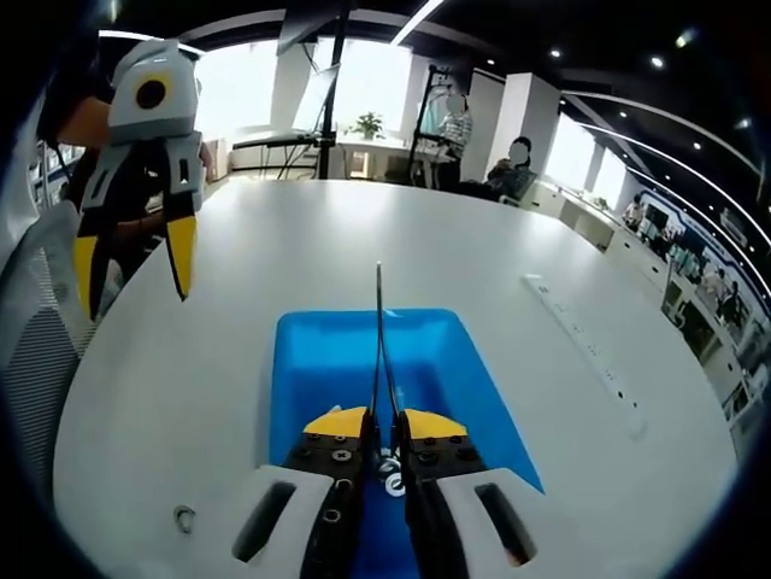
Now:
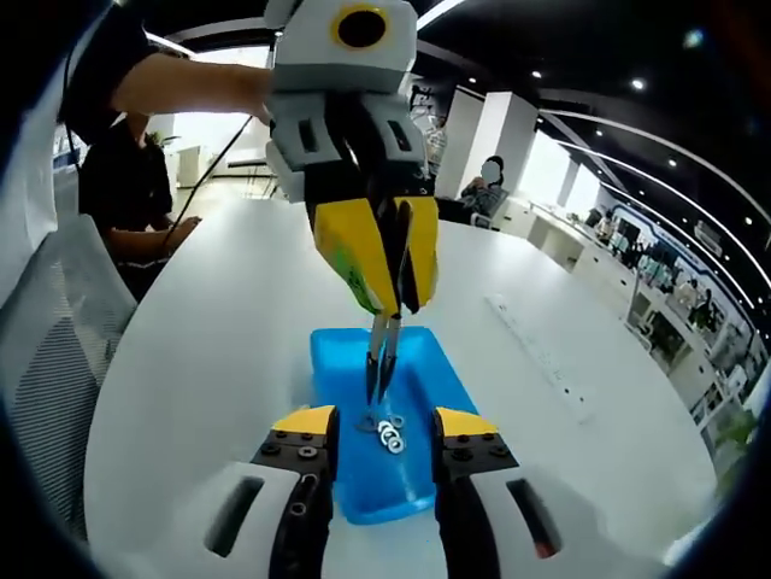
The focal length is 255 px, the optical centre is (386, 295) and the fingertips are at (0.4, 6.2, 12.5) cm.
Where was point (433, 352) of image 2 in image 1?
[457, 339]
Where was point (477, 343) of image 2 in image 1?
[517, 331]
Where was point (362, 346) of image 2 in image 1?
[371, 333]
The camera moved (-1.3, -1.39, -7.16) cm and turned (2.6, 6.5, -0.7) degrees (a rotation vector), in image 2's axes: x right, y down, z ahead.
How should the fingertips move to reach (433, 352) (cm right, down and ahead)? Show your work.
In image 1: (457, 339)
Lens distortion: small
Without the rotation = (457, 339) rotated by (-2.6, -6.5, 0.7) degrees = (427, 350)
Parallax in x = 427 − 433 = -6 px, too small to triangulate
Depth ≈ 24.6 cm
Right of the camera ≈ 4.6 cm
Down from the camera ≈ 5.7 cm
Offset = (right, down, depth) − fingertips = (4.6, 5.7, 24.6) − (0.4, 6.2, 12.5) = (4.2, -0.5, 12.1) cm
Would closing now pinch that exact spot? no
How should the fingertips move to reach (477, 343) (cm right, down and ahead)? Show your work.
In image 1: (517, 331)
Lens distortion: small
Without the rotation = (517, 331) rotated by (-2.6, -6.5, 0.7) degrees = (483, 342)
Parallax in x = 483 − 477 = 6 px, too small to triangulate
Depth ≈ 34.3 cm
Right of the camera ≈ 13.0 cm
Down from the camera ≈ 6.8 cm
Offset = (right, down, depth) − fingertips = (13.0, 6.8, 34.3) − (0.4, 6.2, 12.5) = (12.6, 0.6, 21.8) cm
Would closing now pinch that exact spot? no
